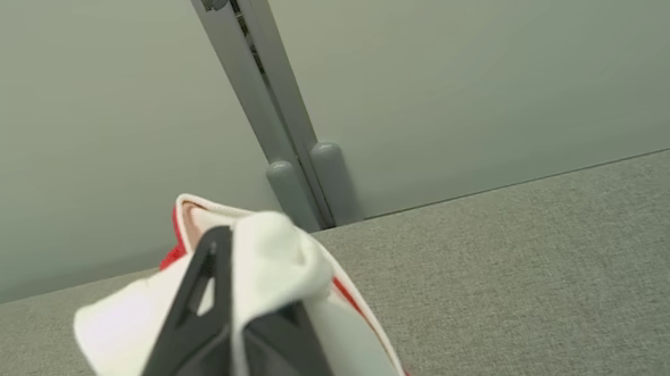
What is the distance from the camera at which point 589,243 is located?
1.304ft

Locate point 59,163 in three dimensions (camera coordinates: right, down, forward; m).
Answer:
(-0.350, -0.033, 0.669)

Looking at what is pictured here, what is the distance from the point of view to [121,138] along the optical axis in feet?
2.165

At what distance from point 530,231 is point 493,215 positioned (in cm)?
2.9

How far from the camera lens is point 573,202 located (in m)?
0.429

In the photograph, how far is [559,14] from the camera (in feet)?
2.086

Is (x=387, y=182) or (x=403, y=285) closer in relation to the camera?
(x=403, y=285)

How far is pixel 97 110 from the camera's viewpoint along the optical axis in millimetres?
630

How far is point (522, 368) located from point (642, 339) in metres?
0.064

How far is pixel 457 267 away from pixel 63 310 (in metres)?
0.327

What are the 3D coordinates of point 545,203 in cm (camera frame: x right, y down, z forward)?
(14.5, 1.1, 43.4)

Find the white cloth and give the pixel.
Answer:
[273,266]

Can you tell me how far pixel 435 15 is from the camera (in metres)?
0.620

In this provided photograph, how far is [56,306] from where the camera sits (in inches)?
18.32

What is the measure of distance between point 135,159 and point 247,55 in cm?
20.1

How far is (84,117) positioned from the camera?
63.3 cm

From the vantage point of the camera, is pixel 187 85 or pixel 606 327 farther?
pixel 187 85
